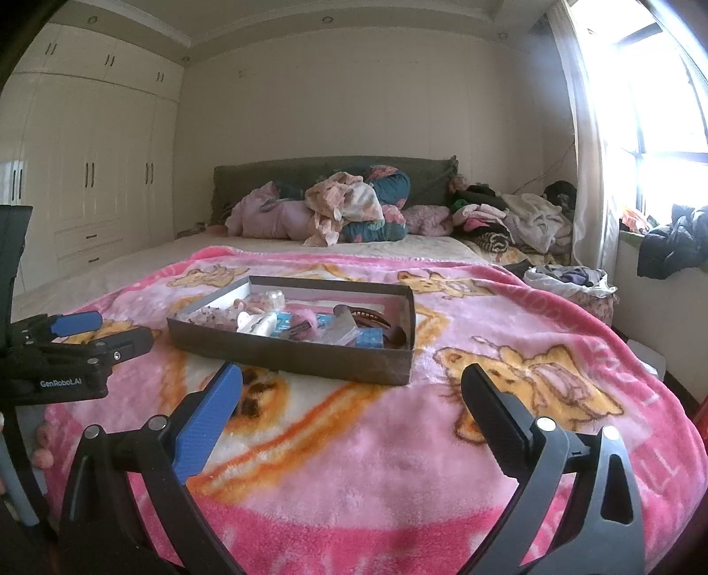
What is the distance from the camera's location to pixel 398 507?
12.6 cm

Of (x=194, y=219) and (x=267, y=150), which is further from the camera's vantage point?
(x=194, y=219)

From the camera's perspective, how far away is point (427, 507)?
0.123 m

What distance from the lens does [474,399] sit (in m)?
0.090

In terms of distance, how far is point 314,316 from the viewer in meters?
0.335

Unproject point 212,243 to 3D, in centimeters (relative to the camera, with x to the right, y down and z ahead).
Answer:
(-80.3, -27.4, 141.2)

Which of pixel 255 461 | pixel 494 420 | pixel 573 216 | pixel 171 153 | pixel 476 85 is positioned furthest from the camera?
pixel 171 153

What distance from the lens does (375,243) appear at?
1306 millimetres

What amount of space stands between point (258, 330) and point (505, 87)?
2889 mm

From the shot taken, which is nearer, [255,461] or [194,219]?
[255,461]

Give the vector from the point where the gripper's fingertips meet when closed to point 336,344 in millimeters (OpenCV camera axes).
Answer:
(-16, 17, 136)

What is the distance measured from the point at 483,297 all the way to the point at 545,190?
1.828m

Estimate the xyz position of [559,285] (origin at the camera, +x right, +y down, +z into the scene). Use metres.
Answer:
(1.004, -0.022, 1.033)

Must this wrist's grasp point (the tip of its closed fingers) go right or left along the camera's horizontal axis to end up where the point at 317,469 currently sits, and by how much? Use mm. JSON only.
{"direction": "left", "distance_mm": 25}

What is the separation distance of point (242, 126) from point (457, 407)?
112.60 inches

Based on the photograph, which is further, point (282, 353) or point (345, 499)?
point (282, 353)

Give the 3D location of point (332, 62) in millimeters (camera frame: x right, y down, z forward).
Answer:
(-179, -2158, 1895)

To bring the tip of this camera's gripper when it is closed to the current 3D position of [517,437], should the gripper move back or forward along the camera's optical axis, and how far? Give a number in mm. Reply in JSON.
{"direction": "back", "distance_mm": 69}

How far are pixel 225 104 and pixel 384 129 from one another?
1676 millimetres

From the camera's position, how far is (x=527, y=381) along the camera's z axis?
22.5cm

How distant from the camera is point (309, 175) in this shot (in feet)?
6.825

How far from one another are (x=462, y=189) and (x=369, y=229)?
1.027 meters

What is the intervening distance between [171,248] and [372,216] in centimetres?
112.2

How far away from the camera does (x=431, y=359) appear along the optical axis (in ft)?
0.946

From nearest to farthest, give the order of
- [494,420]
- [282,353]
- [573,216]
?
[494,420] < [282,353] < [573,216]

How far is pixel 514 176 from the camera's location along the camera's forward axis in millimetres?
1959

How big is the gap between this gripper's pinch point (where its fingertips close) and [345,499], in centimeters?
9.7
